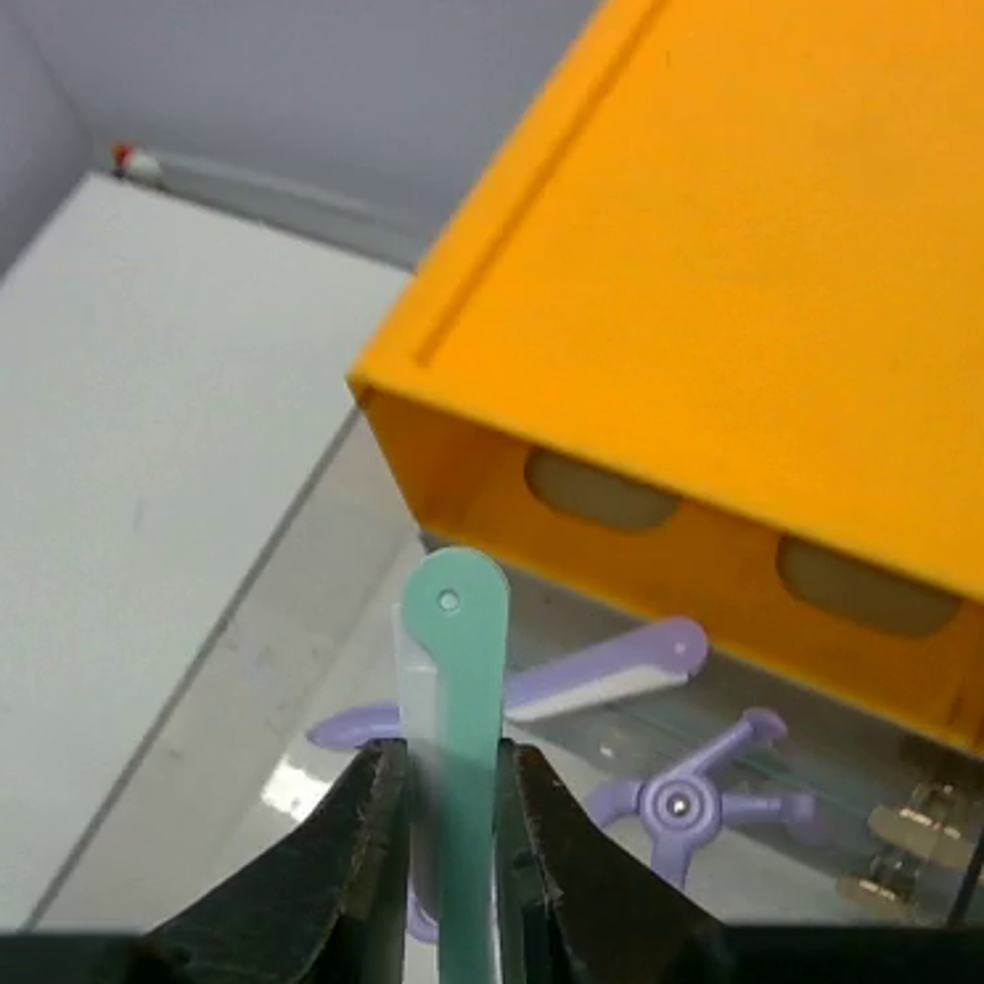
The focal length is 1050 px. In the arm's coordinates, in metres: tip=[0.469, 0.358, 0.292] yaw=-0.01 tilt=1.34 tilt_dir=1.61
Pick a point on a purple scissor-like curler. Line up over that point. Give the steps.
Purple scissor-like curler: at (673, 794)
Spot straight below the gripper: (451, 763)
Offset right in the image ≈ 0.032 m
Offset up in the image ≈ 0.023 m (as if seen from straight overhead; perspective puts the point's pixel below the landing spot)
Image right, in the arm's axes = (cos(yaw), sin(yaw)) = (cos(-0.01), sin(-0.01)) = (1.000, -0.010)
Image up, in the arm's axes = (-sin(yaw), cos(yaw)) = (0.010, 1.000)
Move = offset right × image right + offset up × image up = 0.032 × (1.000, -0.010) + 0.023 × (0.010, 1.000) = (0.032, 0.023) m
Goal = tip + move = (0.469, 0.358) + (0.032, 0.023) = (0.501, 0.381) m
Length of the move = √(0.032² + 0.023²) = 0.039 m
Lined up to begin with (within 0.02 m)? 0.039 ≥ 0.02, so no
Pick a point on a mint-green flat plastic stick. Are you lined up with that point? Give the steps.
Mint-green flat plastic stick: at (461, 697)
Spot straight below the gripper: (451, 763)
Offset right in the image ≈ 0.003 m
Offset up in the image ≈ 0.008 m
Image right, in the arm's axes = (cos(yaw), sin(yaw)) = (cos(-0.01), sin(-0.01)) = (1.000, -0.010)
Image up, in the arm's axes = (-sin(yaw), cos(yaw)) = (0.010, 1.000)
Move = offset right × image right + offset up × image up = 0.003 × (1.000, -0.010) + 0.008 × (0.010, 1.000) = (0.003, 0.008) m
Goal = tip + move = (0.469, 0.358) + (0.003, 0.008) = (0.472, 0.366) m
Length of the move = √(0.003² + 0.008²) = 0.009 m
Lined up (within 0.02 m)? 0.009 < 0.02, so yes
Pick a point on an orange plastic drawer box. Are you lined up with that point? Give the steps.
Orange plastic drawer box: at (858, 331)
Spot straight below the gripper: (451, 763)
Offset right in the image ≈ 0.079 m
Offset up in the image ≈ 0.107 m
Image right, in the arm's axes = (cos(yaw), sin(yaw)) = (cos(-0.01), sin(-0.01)) = (1.000, -0.010)
Image up, in the arm's axes = (-sin(yaw), cos(yaw)) = (0.010, 1.000)
Move = offset right × image right + offset up × image up = 0.079 × (1.000, -0.010) + 0.107 × (0.010, 1.000) = (0.080, 0.106) m
Goal = tip + move = (0.469, 0.358) + (0.080, 0.106) = (0.549, 0.464) m
Length of the move = √(0.080² + 0.106²) = 0.133 m
Lined up (within 0.02 m)? 0.133 ≥ 0.02, so no
